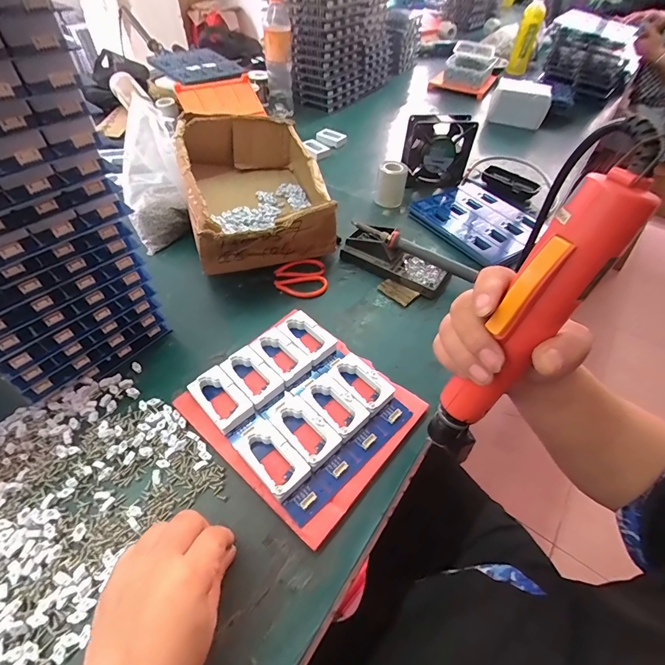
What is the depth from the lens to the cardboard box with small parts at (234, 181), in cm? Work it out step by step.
Edge pixels: (186, 201), (336, 202)
Real span across the view ≈ 23.6 cm
Span in pixels = √((336 - 186)² + (202 - 201)²) = 150 px
Focal length ≈ 370 px
Depth = focal length × real span / span in pixels = 370 × 23.6 / 150 = 58.2 cm
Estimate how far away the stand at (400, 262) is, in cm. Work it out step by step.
Edge pixels: (344, 241), (444, 289)
Real span across the view ≈ 16.5 cm
Span in pixels = √((444 - 344)² + (289 - 241)²) = 111 px
Depth = focal length × real span / span in pixels = 370 × 16.5 / 111 = 55.0 cm
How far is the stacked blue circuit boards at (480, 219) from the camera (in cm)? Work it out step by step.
Edge pixels: (410, 203), (516, 262)
Real span across the view ≈ 21.2 cm
Span in pixels = √((516 - 410)² + (262 - 203)²) = 121 px
Depth = focal length × real span / span in pixels = 370 × 21.2 / 121 = 64.8 cm
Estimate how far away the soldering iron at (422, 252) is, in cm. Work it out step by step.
Edge pixels: (353, 221), (474, 282)
Real span across the view ≈ 20.0 cm
Span in pixels = √((474 - 353)² + (282 - 221)²) = 136 px
Depth = focal length × real span / span in pixels = 370 × 20.0 / 136 = 54.4 cm
